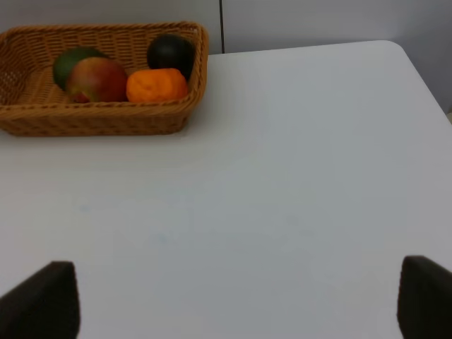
> how far ahead of the gripper tips is the tan basket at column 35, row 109 along its axis
In inches, please. Number only.
15
> Test item: indicate whether the tan basket is located left or right of the gripper.
left
